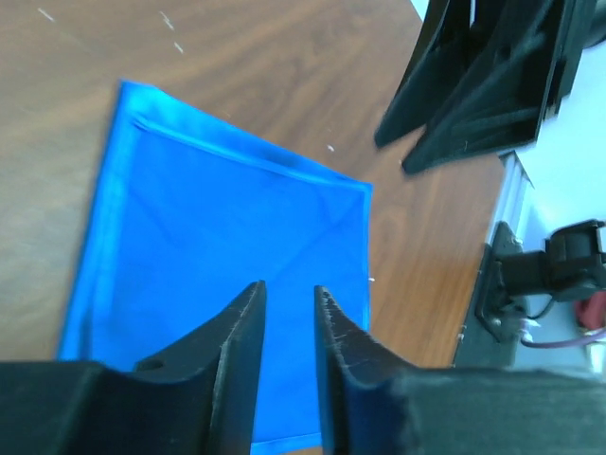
Is the napkin at column 227, row 246 beyond where the jaws end up after a 0.05 m advance along their pointing direction? Yes or no? Yes.
How far sideways must you move the gripper to be aligned with the napkin at column 227, row 246? Reply in plain English. 0.052 m to the left, more or less.
